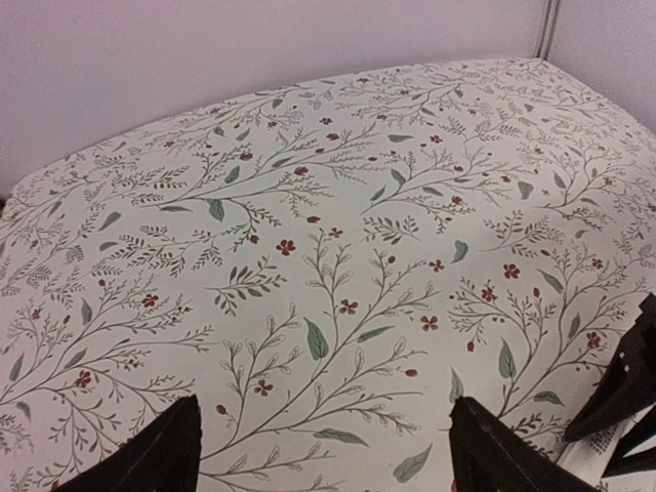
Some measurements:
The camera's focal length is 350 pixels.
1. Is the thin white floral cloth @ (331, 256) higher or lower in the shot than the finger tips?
higher
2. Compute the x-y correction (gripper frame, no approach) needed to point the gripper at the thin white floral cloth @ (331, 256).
right by 0.004 m / down by 0.050 m
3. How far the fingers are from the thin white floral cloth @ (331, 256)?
around 0.203 m
